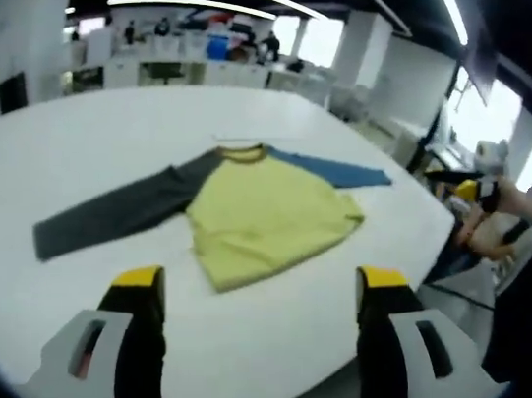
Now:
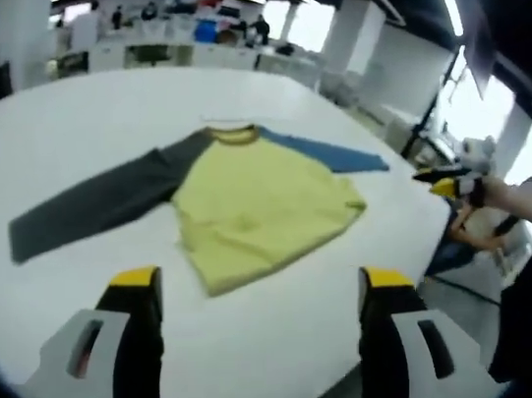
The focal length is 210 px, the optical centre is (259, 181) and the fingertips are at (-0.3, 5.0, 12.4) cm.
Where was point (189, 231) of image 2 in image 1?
[201, 238]
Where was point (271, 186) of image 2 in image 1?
[277, 200]
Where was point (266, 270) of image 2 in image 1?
[269, 273]
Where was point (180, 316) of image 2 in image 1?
[187, 311]
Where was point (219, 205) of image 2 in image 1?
[229, 217]
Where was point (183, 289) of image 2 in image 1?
[192, 287]
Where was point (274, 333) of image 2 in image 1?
[272, 327]
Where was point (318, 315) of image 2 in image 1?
[314, 314]
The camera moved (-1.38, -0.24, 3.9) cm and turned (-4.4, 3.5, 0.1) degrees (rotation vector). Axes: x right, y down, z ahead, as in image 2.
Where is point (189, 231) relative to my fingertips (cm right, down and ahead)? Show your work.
In image 1: (201, 238)
Lens distortion: small
Corrected for the turn = (201, 238) rotated by (4.4, -3.5, -0.1) degrees = (188, 222)
Shift in y = 222 − 231 = -9 px, too small to triangulate
Depth ≈ 25.9 cm
Right of the camera ≈ -9.1 cm
Down from the camera ≈ 6.5 cm
From the fingertips = (right, down, depth) − fingertips = (-9.1, 6.5, 25.9) − (-0.3, 5.0, 12.4) = (-8.8, 1.5, 13.5) cm
If I closed now, would that point be between the fingertips? no
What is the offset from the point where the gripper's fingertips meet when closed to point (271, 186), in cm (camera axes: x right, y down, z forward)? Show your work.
In image 1: (277, 200)
Lens distortion: small
Corrected for the turn = (277, 200) rotated by (4.4, -3.5, -0.1) degrees = (264, 184)
Shift in x = 264 − 271 = -7 px, too small to triangulate
Depth ≈ 37.5 cm
Right of the camera ≈ 2.3 cm
Down from the camera ≈ 0.9 cm
From the fingertips = (right, down, depth) − fingertips = (2.3, 0.9, 37.5) − (-0.3, 5.0, 12.4) = (2.6, -4.1, 25.1) cm
If I closed now, would that point be between the fingertips? no
